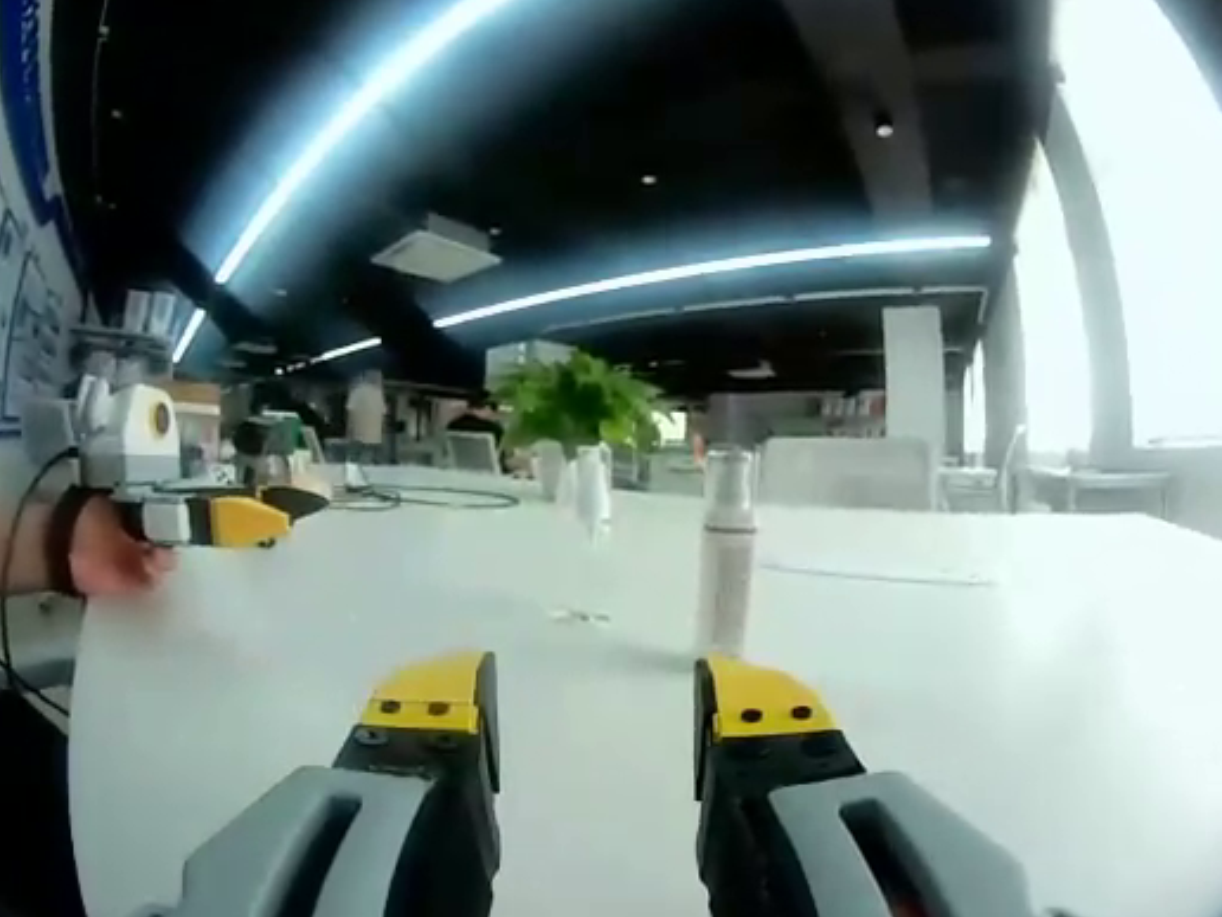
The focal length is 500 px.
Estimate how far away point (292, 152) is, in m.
2.511
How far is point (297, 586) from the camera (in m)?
0.327
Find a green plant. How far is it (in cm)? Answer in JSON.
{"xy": [571, 404], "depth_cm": 96.4}
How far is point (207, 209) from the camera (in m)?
2.872
